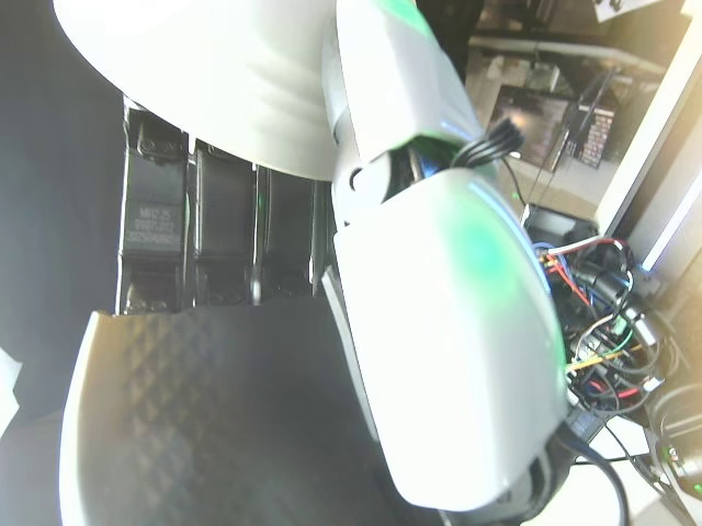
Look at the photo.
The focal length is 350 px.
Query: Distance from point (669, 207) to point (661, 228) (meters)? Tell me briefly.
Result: approx 0.025 m
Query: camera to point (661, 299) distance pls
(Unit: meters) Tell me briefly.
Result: Around 0.383 m.
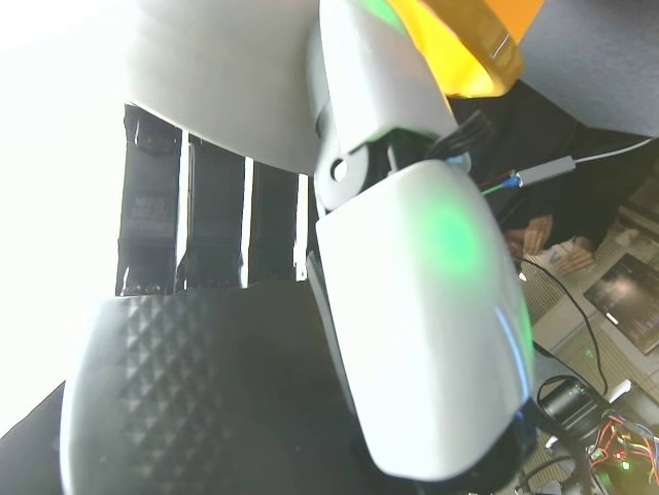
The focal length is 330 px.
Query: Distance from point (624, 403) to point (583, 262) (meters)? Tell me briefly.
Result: approx 0.755 m
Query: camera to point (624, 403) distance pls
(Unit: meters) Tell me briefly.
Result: Around 0.481 m.
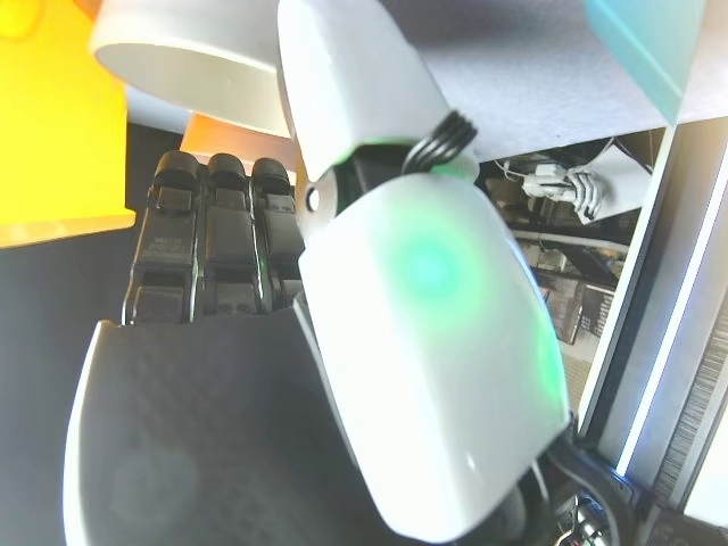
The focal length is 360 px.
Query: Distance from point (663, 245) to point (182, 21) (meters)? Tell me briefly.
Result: approx 0.507 m
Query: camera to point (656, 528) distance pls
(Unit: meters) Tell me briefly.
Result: Around 0.350 m.
